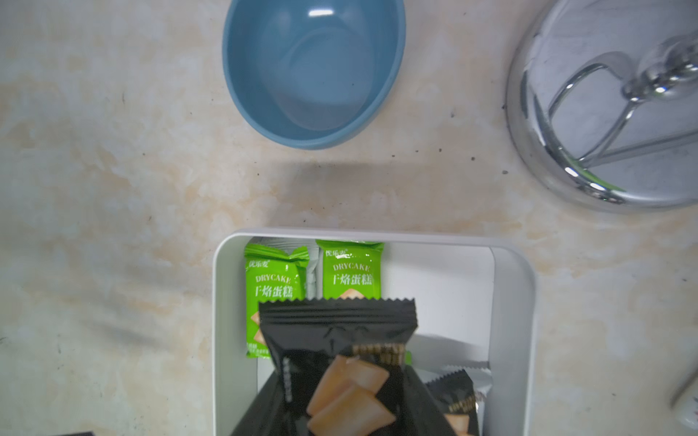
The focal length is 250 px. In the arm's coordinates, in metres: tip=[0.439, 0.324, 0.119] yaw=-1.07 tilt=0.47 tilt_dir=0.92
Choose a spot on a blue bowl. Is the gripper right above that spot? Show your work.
Blue bowl: pixel (313, 55)
Going straight down, the gripper lands at: (346, 366)
Offset right in the image ≈ -0.045 m
Offset up in the image ≈ 0.169 m
Image right, in the arm's axes = (cos(yaw), sin(yaw)) = (cos(-1.07), sin(-1.07)) = (0.480, -0.877)
Image up, in the arm's axes = (-sin(yaw), cos(yaw)) = (0.877, 0.480)
Move = offset right * image right + offset up * image up = -0.045 * (0.480, -0.877) + 0.169 * (0.877, 0.480) = (0.127, 0.121) m
Goal = tip + move = (0.439, 0.324) + (0.127, 0.121) = (0.566, 0.445) m
Length of the move = sqrt(0.127^2 + 0.121^2) = 0.175 m
Lined up (within 0.02 m)? 0.175 >= 0.02, so no
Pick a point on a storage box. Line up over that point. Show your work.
Storage box: pixel (469, 279)
Going straight down, the gripper lands at: (346, 366)
Offset right in the image ≈ 0.071 m
Offset up in the image ≈ 0.013 m
Image right, in the arm's axes = (cos(yaw), sin(yaw)) = (cos(-1.07), sin(-1.07)) = (0.480, -0.877)
Image up, in the arm's axes = (-sin(yaw), cos(yaw)) = (0.877, 0.480)
Move = offset right * image right + offset up * image up = 0.071 * (0.480, -0.877) + 0.013 * (0.877, 0.480) = (0.045, -0.056) m
Goal = tip + move = (0.439, 0.324) + (0.045, -0.056) = (0.484, 0.268) m
Length of the move = sqrt(0.045^2 + (-0.056)^2) = 0.072 m
Lined up to begin with (within 0.02 m)? 0.072 >= 0.02, so no
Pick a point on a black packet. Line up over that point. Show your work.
Black packet: pixel (452, 391)
Going straight down, the gripper lands at: (346, 366)
Offset right in the image ≈ 0.054 m
Offset up in the image ≈ -0.049 m
Image right, in the arm's axes = (cos(yaw), sin(yaw)) = (cos(-1.07), sin(-1.07)) = (0.480, -0.877)
Image up, in the arm's axes = (-sin(yaw), cos(yaw)) = (0.877, 0.480)
Move = offset right * image right + offset up * image up = 0.054 * (0.480, -0.877) + (-0.049) * (0.877, 0.480) = (-0.017, -0.071) m
Goal = tip + move = (0.439, 0.324) + (-0.017, -0.071) = (0.422, 0.253) m
Length of the move = sqrt((-0.017)^2 + (-0.071)^2) = 0.073 m
Lined up to begin with (within 0.02 m)? 0.073 >= 0.02, so no
